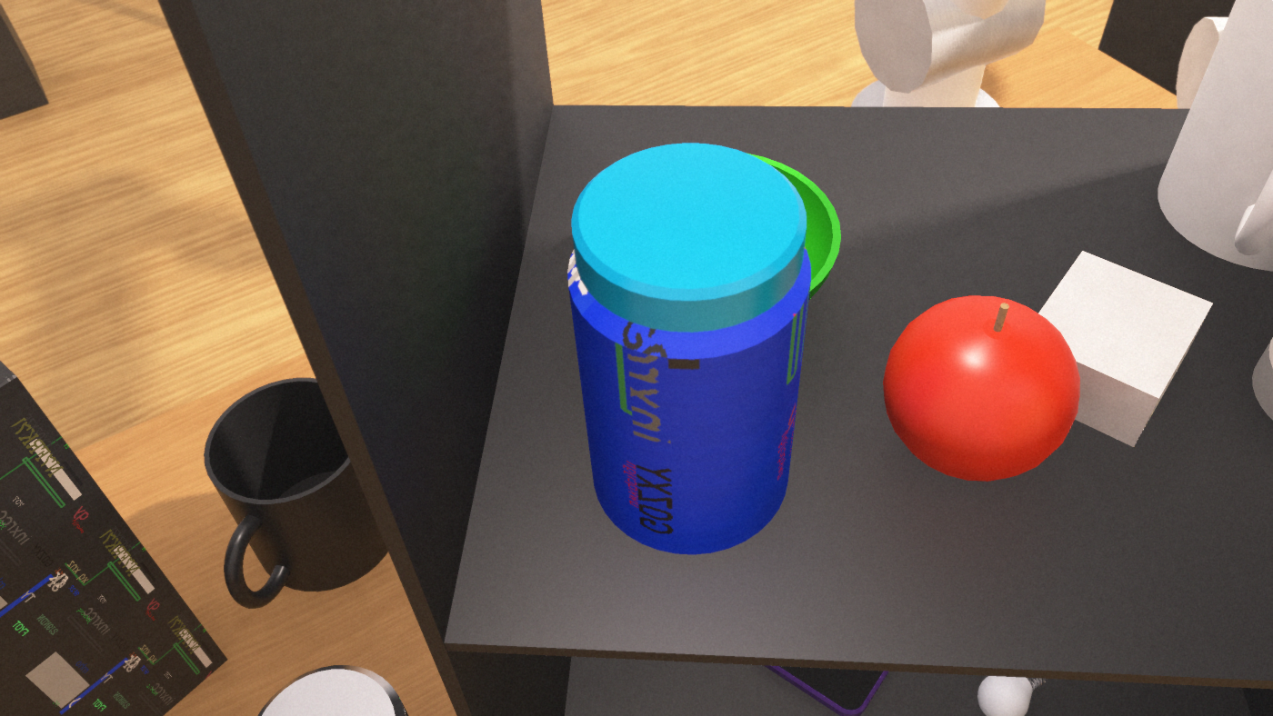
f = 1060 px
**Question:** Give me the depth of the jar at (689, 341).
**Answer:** 26.2 centimeters

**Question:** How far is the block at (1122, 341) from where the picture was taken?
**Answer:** 35.6 centimeters

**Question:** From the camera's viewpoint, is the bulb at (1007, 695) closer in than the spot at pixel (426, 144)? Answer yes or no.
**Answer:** No

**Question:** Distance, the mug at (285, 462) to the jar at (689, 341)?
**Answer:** 49.5 centimeters

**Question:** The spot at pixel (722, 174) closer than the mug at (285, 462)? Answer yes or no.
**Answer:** Yes

